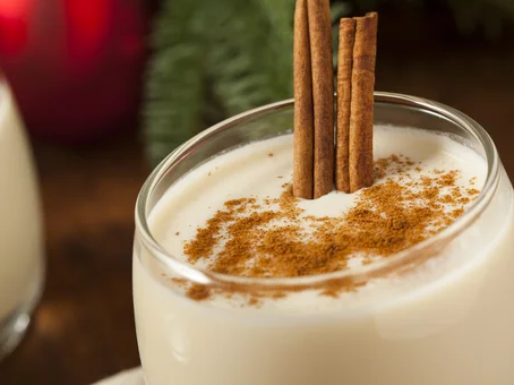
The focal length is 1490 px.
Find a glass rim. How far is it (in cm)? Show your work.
Pixel: (339, 274)
Edges: (138, 233), (498, 172)
Size in pixels = √((498 - 138)² + (233 - 172)²) = 365 px
True size ≈ 7.1 cm
Depth = focal length · true size / size in pixels = 1490 · 7.1 / 365 = 29.0 cm
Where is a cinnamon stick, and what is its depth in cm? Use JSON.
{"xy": [320, 91], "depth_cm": 32.1}
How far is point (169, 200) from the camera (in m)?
0.323
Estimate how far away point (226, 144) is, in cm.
33.5
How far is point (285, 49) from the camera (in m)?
0.440
